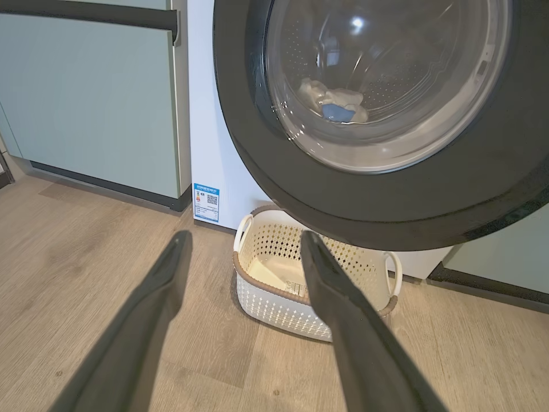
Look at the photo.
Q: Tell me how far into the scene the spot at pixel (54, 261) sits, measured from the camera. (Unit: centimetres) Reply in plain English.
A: From the lens, the spot at pixel (54, 261) is about 62.9 cm away.
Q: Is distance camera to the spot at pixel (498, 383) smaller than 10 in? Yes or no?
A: No.
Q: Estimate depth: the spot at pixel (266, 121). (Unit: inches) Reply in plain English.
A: The spot at pixel (266, 121) is at a depth of 19.3 in.
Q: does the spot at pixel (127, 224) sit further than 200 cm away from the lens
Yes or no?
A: No.
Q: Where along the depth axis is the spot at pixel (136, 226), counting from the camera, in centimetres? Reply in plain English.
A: The depth of the spot at pixel (136, 226) is 74.9 cm.
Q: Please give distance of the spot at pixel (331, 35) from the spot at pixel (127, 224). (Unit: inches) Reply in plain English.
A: Measured in 3D, the distance from the spot at pixel (331, 35) to the spot at pixel (127, 224) is 26.2 in.
